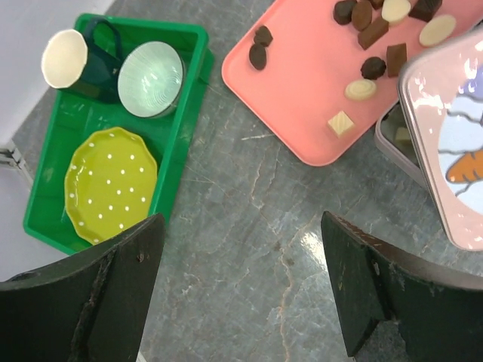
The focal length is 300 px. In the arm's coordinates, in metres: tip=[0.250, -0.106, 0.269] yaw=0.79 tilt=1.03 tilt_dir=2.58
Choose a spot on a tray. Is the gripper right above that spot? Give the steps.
Tray: pixel (315, 56)
Where the gripper would land: (313, 215)
Error right in the picture ≈ 0.012 m
Error up in the picture ≈ 0.214 m
Picture right, in the arm's axes = (cos(yaw), sin(yaw)) = (cos(0.79), sin(0.79)) = (0.704, 0.710)
Picture up, in the arm's axes = (-sin(yaw), cos(yaw)) = (-0.710, 0.704)
Move = error right · picture right + error up · picture up = 0.012 · (0.704, 0.710) + 0.214 · (-0.710, 0.704) = (-0.143, 0.159) m
Target = tip + move = (0.250, -0.106) + (-0.143, 0.159) = (0.107, 0.053) m
Length of the move = √((-0.143)² + 0.159²) = 0.214 m
Lined up (within 0.02 m)? 0.214 ≥ 0.02, so no
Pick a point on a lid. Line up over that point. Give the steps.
Lid: pixel (441, 82)
Where the gripper would land: (313, 215)
Error right in the picture ≈ 0.114 m
Error up in the picture ≈ 0.092 m
Picture right, in the arm's axes = (cos(yaw), sin(yaw)) = (cos(0.79), sin(0.79)) = (0.704, 0.710)
Picture up, in the arm's axes = (-sin(yaw), cos(yaw)) = (-0.710, 0.704)
Move = error right · picture right + error up · picture up = 0.114 · (0.704, 0.710) + 0.092 · (-0.710, 0.704) = (0.015, 0.146) m
Target = tip + move = (0.250, -0.106) + (0.015, 0.146) = (0.265, 0.040) m
Length of the move = √(0.015² + 0.146²) = 0.147 m
Lined up before moving (within 0.02 m)? 0.147 ≥ 0.02, so no
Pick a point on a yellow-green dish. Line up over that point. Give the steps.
Yellow-green dish: pixel (111, 176)
Where the gripper would land: (313, 215)
Error right in the picture ≈ -0.328 m
Error up in the picture ≈ 0.065 m
Picture right, in the arm's axes = (cos(yaw), sin(yaw)) = (cos(0.79), sin(0.79)) = (0.704, 0.710)
Picture up, in the arm's axes = (-sin(yaw), cos(yaw)) = (-0.710, 0.704)
Move = error right · picture right + error up · picture up = -0.328 · (0.704, 0.710) + 0.065 · (-0.710, 0.704) = (-0.277, -0.187) m
Target = tip + move = (0.250, -0.106) + (-0.277, -0.187) = (-0.027, -0.293) m
Length of the move = √((-0.277)² + (-0.187)²) = 0.334 m
Lined up before moving (within 0.02 m)? 0.334 ≥ 0.02, so no
